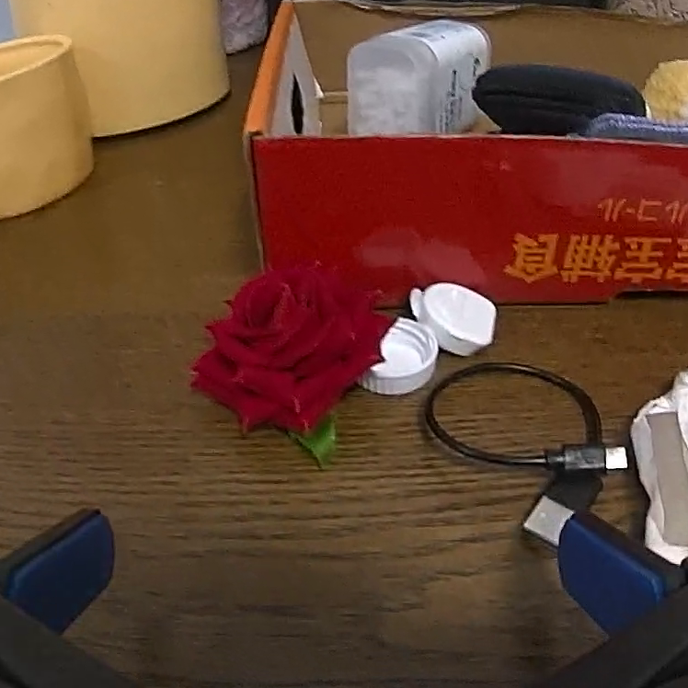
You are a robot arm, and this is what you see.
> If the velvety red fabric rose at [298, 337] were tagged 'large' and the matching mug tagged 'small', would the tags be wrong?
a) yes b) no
a
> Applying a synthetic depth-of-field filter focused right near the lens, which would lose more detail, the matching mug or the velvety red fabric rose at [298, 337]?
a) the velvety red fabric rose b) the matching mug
b
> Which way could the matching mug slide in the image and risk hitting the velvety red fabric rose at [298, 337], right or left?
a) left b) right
b
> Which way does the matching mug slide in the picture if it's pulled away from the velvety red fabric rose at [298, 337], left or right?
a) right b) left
b
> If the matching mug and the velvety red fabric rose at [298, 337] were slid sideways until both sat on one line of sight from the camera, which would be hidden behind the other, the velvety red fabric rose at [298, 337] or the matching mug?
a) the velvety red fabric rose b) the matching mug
b
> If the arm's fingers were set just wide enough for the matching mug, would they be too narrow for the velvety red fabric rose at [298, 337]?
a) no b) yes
a
